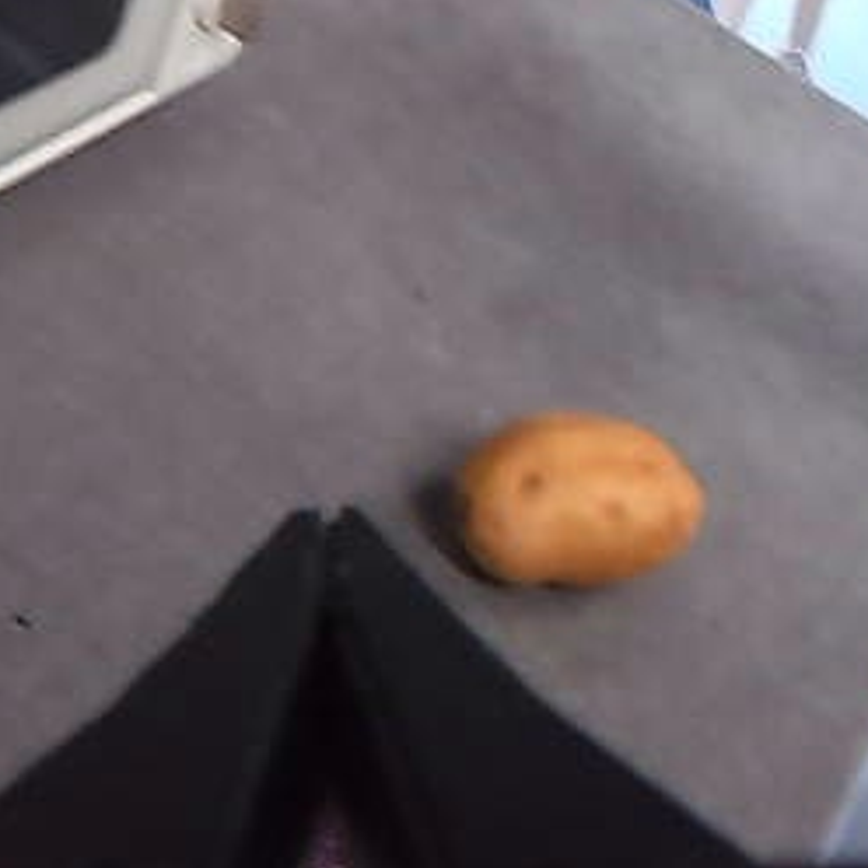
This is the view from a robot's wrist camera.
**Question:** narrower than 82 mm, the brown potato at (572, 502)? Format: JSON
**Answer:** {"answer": true}

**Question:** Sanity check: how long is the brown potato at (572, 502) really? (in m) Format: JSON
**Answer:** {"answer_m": 0.091}

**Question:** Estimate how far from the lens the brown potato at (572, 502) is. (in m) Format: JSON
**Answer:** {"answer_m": 0.563}

